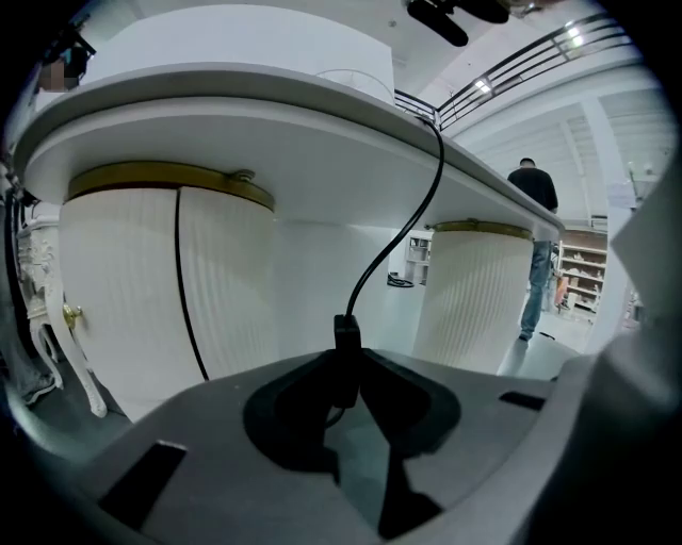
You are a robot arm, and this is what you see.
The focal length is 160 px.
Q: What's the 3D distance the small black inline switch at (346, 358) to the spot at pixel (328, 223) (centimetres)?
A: Somewhere around 53.3 centimetres.
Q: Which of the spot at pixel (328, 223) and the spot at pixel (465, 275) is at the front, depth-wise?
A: The spot at pixel (465, 275) is closest.
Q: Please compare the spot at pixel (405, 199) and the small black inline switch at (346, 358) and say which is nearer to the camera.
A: Should be the small black inline switch at (346, 358).
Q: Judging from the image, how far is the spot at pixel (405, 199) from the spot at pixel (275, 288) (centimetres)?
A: 53.0 centimetres or so.
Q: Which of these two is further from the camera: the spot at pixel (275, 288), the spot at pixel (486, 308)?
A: It's the spot at pixel (275, 288).
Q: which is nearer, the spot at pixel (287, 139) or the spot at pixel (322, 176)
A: The spot at pixel (287, 139) is nearer the lens.
